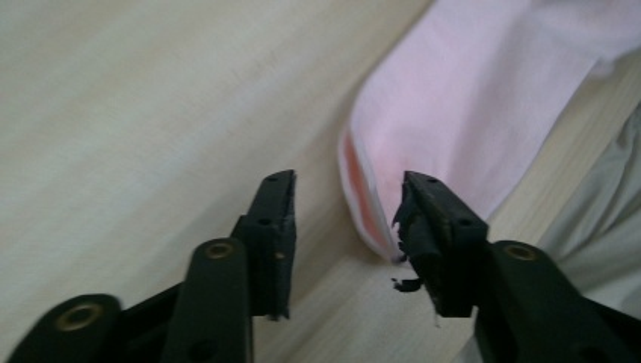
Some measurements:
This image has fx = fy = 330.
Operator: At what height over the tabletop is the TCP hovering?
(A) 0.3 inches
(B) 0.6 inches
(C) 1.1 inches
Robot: C
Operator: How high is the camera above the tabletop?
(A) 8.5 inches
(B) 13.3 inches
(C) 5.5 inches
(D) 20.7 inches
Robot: C
